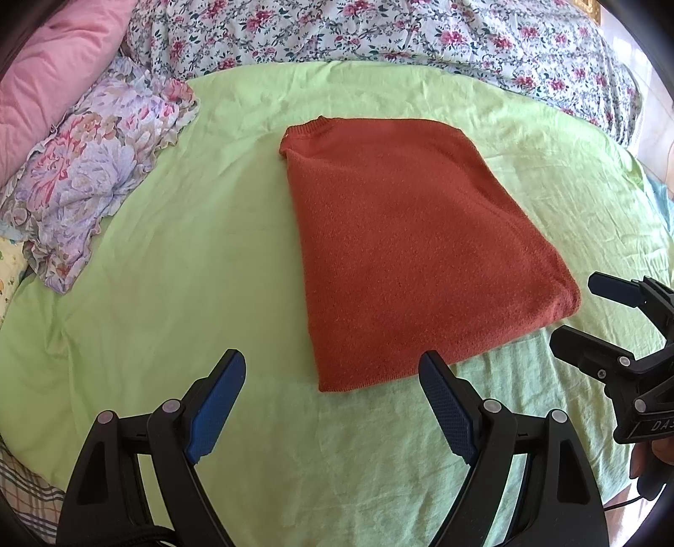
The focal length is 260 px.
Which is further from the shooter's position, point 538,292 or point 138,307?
point 138,307

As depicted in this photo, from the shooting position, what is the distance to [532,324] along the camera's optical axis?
156mm

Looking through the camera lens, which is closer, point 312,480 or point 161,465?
point 161,465

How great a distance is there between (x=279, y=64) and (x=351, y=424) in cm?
54.6

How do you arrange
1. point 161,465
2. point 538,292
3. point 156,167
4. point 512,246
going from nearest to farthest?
point 161,465
point 538,292
point 512,246
point 156,167

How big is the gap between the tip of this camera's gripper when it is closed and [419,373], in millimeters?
46

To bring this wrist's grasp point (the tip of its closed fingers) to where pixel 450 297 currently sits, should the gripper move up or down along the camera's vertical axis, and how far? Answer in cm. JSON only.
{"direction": "up", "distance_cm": 2.4}

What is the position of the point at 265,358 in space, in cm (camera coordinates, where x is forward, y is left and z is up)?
(19.1, 5.1, -5.9)

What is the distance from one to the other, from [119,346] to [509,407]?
366 millimetres

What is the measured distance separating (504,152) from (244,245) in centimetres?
42.5

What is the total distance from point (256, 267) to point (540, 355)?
11.05 inches

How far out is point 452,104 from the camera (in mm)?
346

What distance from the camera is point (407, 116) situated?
0.350 metres

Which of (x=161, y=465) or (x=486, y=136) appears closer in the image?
(x=161, y=465)

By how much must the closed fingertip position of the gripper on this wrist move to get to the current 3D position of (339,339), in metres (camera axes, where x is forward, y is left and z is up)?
(0.032, -0.005, -0.002)

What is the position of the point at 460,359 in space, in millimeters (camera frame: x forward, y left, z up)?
(156, -87, -53)

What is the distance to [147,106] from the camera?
312mm

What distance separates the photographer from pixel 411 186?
222mm

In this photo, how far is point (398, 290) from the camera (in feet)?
0.571

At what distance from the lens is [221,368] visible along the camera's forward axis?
3.70 inches

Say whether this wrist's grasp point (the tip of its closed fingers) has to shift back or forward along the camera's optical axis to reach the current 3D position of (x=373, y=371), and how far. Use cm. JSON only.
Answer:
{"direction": "forward", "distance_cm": 2.2}

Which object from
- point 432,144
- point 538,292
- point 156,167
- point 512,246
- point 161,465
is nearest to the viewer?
point 161,465

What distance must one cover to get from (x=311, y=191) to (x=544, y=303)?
8.73 inches

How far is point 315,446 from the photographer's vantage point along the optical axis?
0.157 metres

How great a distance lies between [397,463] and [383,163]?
27.0cm

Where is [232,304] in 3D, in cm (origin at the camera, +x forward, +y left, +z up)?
(21.5, 8.6, -1.9)

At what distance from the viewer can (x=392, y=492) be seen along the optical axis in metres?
0.136
